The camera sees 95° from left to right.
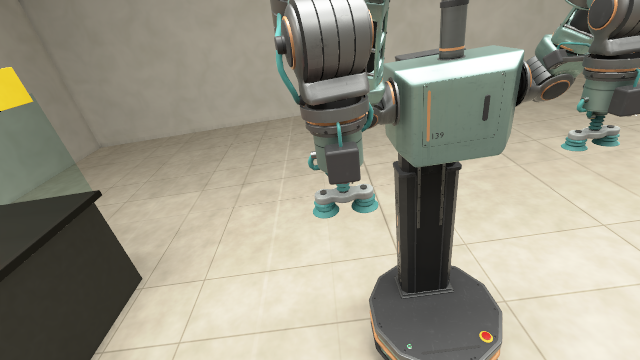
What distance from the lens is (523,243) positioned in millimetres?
1885

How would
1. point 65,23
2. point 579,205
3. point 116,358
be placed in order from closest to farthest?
point 116,358 < point 579,205 < point 65,23

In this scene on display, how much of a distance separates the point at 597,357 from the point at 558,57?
4.948 ft

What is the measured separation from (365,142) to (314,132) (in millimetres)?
3491

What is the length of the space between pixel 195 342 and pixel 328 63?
1848mm

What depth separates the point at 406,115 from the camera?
0.772 m

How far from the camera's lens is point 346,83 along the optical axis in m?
0.270

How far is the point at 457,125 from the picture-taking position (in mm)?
777

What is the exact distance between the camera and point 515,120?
11.755 feet

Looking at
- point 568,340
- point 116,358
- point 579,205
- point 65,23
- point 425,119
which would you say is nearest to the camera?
point 425,119

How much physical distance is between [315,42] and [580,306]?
6.428ft

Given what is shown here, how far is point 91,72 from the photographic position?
187.05 inches

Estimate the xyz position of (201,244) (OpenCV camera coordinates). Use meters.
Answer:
(-0.972, 0.529, 2.395)

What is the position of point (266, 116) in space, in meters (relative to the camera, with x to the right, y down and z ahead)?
(-0.951, -1.129, 5.194)

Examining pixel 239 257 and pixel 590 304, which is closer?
pixel 590 304

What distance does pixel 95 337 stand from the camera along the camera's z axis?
168.7 centimetres

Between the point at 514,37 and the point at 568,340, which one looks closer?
the point at 568,340

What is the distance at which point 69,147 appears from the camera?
4.727 m

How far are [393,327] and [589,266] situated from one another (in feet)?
4.237

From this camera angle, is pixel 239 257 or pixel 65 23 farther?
pixel 65 23

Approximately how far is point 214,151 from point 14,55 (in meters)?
3.035

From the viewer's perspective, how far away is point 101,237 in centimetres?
183.5

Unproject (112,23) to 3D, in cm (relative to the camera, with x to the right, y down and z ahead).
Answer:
(-314.6, -237.2, 442.8)
